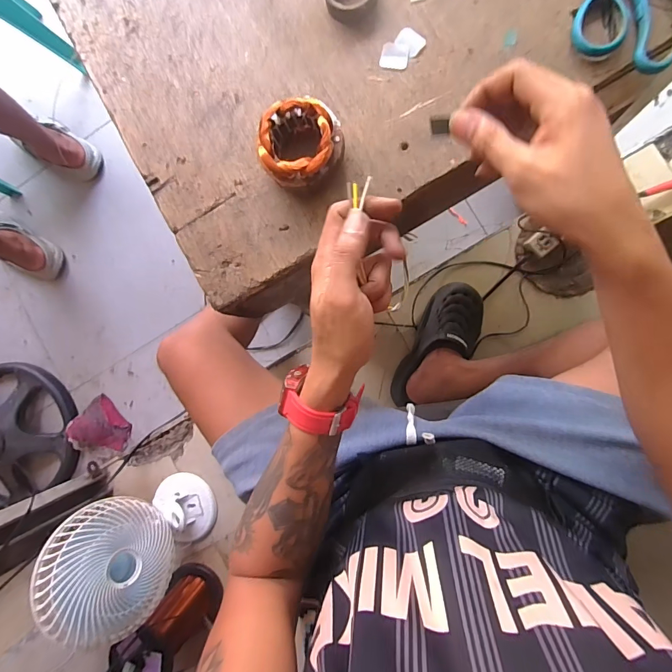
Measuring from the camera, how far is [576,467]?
423 mm

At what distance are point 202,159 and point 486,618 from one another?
0.443 m

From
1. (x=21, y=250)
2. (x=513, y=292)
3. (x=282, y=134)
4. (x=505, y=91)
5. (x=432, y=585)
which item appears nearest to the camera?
(x=505, y=91)

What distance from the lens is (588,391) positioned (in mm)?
444

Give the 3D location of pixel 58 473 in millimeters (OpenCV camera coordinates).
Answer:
(-820, 407, 1163)

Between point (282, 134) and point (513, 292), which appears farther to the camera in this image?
point (513, 292)

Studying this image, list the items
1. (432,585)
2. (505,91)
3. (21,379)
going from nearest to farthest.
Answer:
1. (505,91)
2. (432,585)
3. (21,379)

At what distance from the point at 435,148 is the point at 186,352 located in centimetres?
42.3

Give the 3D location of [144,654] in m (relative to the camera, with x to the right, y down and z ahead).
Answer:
(-0.349, 0.580, 0.716)

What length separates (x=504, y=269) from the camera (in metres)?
0.808

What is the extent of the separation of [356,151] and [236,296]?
0.575ft

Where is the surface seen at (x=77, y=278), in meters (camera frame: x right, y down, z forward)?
(-0.761, -0.168, 1.158)

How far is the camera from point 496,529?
1.089 ft

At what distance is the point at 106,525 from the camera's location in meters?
0.681

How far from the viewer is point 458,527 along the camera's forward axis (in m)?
0.315

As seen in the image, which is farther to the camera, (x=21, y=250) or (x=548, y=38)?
(x=21, y=250)

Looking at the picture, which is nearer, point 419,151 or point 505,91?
point 505,91

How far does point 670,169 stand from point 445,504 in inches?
32.87

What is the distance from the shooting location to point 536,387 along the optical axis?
0.476 m

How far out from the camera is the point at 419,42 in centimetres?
35.2

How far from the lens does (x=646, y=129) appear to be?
3.196 ft

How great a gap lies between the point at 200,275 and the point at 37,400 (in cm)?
111.9

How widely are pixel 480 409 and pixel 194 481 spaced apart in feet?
2.370
